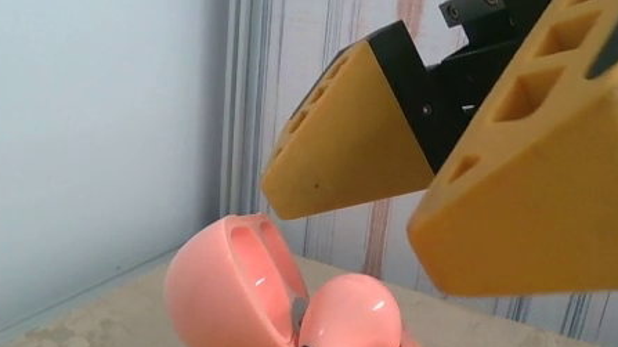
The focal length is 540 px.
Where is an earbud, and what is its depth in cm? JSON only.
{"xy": [350, 329], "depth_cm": 7.3}
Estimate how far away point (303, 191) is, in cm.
17.5
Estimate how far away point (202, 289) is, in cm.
7.0
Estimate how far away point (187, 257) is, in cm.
7.3
